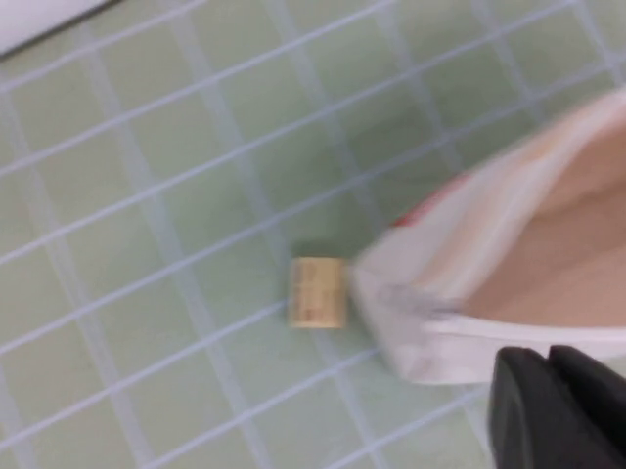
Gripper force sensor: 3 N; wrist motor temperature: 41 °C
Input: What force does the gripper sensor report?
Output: 3 N
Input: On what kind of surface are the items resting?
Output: They are resting on a green surface marked with a grid of pale lines.
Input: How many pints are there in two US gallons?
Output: There are 16 US pints in two US gallons.
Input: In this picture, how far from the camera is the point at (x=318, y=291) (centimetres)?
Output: 29.2 centimeters
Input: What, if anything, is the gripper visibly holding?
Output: Nothing that can be seen.
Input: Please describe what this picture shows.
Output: A blurry view from above shows a small tan block and a partly visible white and brown object on a green surface marked with a grid of pale lines, with a dark gripper part at the lower right.
